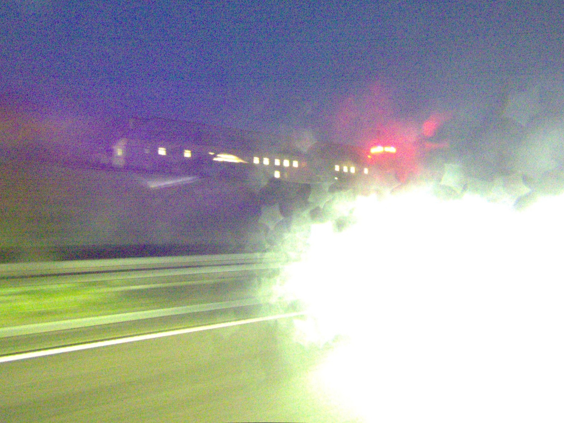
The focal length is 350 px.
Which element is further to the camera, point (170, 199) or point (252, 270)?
point (252, 270)

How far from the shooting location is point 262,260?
6.48m

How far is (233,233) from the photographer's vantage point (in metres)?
7.21

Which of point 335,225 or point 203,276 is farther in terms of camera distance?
point 335,225

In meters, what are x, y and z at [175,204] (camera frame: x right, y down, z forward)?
(-2.03, -0.12, 6.52)

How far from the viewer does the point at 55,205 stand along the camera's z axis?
5.48 metres

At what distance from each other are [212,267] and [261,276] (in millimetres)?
1550

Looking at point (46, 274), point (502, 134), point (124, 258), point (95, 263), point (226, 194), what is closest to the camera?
point (46, 274)

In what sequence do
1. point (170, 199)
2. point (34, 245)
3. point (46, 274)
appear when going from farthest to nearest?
point (170, 199) > point (34, 245) > point (46, 274)

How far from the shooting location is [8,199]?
5126 mm

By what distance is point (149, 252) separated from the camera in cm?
629

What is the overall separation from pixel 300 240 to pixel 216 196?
2283 millimetres

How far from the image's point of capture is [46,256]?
213 inches

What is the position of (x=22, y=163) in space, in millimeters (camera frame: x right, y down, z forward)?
(-4038, -725, 5233)

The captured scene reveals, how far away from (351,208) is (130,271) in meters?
5.77

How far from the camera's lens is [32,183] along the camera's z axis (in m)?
5.30

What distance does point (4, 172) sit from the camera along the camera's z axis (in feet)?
16.6

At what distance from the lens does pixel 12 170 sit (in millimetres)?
5144

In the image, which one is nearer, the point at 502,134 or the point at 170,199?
the point at 170,199

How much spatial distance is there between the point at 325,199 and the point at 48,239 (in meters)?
5.80

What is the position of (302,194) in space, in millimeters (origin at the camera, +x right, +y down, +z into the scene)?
(474, -379, 8203)

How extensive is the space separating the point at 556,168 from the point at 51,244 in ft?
59.4

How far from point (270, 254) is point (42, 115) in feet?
14.4
